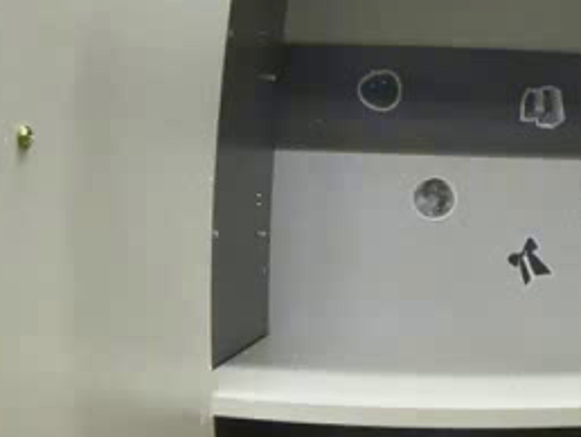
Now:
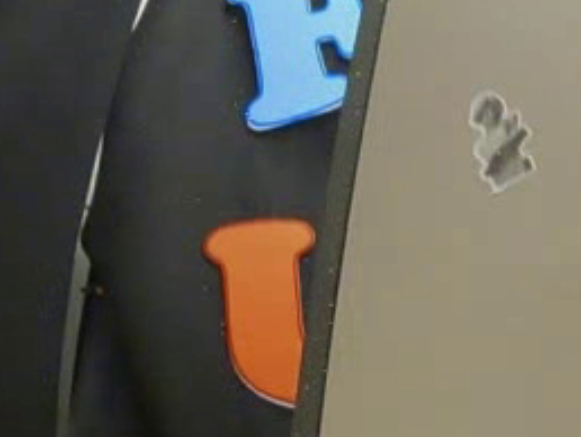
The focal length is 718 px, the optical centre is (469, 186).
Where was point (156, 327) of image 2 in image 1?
hidden
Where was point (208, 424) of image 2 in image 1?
hidden
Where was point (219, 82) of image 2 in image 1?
out of view
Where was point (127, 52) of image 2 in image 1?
out of view
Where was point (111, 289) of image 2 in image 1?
out of view
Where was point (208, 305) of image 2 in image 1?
hidden
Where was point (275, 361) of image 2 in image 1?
hidden
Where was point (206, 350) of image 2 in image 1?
hidden
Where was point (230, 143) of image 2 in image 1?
hidden
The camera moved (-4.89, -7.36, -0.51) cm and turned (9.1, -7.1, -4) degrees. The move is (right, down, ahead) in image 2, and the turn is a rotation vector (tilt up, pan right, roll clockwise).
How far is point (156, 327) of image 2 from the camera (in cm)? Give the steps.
In image 1: hidden, so can't triangulate
Depth by eye: about 90.5 cm
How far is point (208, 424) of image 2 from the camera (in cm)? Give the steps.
In image 1: hidden, so can't triangulate
Depth by eye: about 87.0 cm
